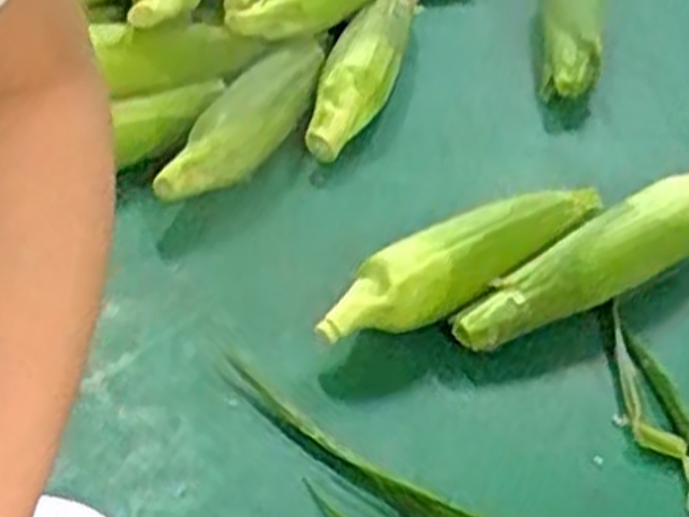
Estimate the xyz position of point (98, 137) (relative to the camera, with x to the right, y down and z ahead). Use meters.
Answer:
(-0.080, -0.039, 0.367)

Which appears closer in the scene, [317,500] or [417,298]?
[317,500]

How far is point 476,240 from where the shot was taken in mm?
752

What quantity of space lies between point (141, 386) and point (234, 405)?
0.217 feet

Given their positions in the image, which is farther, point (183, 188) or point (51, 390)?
point (183, 188)

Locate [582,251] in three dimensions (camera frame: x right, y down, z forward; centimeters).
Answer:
(16.1, -0.5, 77.1)

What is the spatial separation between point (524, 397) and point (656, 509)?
111mm

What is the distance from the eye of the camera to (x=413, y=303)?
0.724 metres

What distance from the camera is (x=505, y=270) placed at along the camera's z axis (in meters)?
0.747

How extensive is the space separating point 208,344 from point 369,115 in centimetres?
26.5

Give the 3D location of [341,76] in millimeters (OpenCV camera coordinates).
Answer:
(-2, -142, 887)

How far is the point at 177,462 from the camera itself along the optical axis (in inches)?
25.52

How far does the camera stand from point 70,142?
13.98 inches

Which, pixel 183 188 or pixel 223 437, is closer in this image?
pixel 223 437

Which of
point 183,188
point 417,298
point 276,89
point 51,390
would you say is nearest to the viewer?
point 51,390

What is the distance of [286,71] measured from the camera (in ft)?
2.961

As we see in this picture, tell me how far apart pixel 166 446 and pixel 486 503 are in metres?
0.186

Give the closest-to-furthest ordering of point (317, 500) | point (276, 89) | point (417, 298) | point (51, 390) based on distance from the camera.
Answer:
1. point (51, 390)
2. point (317, 500)
3. point (417, 298)
4. point (276, 89)

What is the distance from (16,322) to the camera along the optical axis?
1.077 feet

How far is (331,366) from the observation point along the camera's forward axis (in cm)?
71.6

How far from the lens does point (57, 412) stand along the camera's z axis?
323mm

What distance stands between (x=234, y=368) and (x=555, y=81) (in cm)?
44.1

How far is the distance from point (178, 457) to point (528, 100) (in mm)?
529
